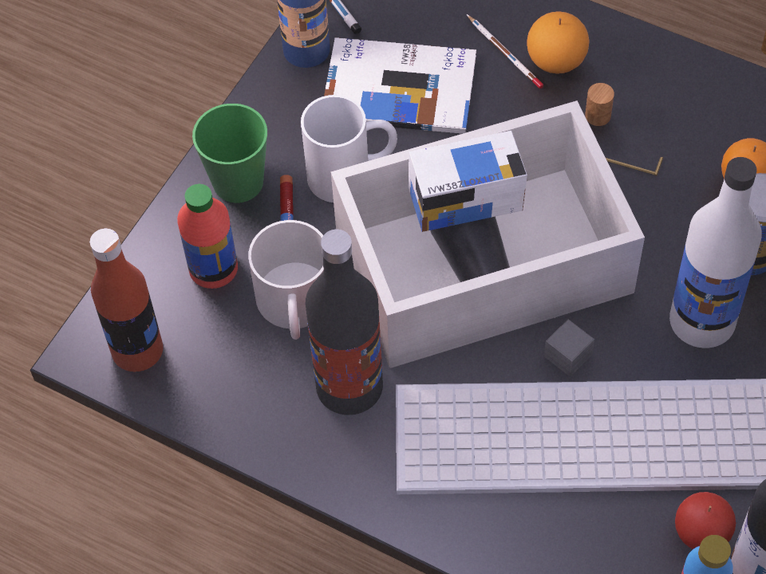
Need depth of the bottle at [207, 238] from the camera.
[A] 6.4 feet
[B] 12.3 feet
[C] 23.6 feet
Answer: A
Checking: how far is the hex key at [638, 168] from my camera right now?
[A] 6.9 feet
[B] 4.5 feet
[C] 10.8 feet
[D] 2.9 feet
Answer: A
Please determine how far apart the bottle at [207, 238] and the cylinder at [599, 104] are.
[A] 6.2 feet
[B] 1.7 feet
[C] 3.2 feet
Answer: B
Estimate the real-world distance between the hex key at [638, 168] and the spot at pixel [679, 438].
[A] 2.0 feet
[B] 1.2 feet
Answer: B
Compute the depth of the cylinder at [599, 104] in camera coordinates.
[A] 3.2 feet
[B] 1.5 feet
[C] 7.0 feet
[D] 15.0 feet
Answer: C
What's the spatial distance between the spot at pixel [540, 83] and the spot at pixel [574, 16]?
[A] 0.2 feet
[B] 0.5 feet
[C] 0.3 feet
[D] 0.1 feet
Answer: C
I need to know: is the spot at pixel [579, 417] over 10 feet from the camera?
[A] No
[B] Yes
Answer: A
